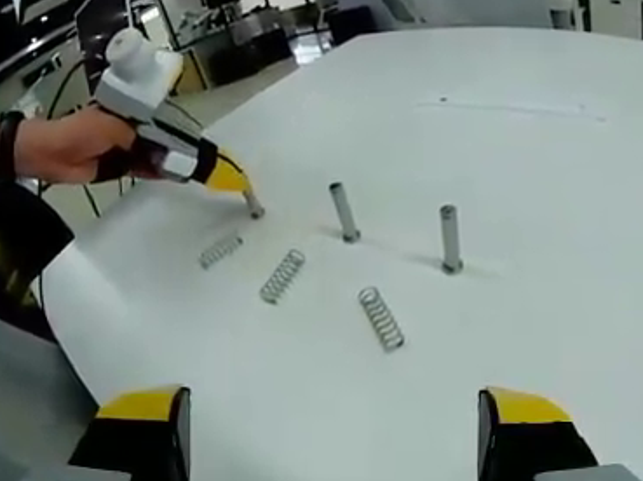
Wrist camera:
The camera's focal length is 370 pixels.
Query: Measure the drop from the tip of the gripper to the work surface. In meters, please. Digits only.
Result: 0.094
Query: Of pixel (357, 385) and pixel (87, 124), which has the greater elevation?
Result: pixel (87, 124)
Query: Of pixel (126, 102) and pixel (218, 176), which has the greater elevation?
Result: pixel (126, 102)
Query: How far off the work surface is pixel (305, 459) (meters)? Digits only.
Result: 0.000
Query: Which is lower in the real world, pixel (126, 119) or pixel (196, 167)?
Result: pixel (196, 167)
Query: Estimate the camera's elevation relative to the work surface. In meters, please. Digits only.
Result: 0.218
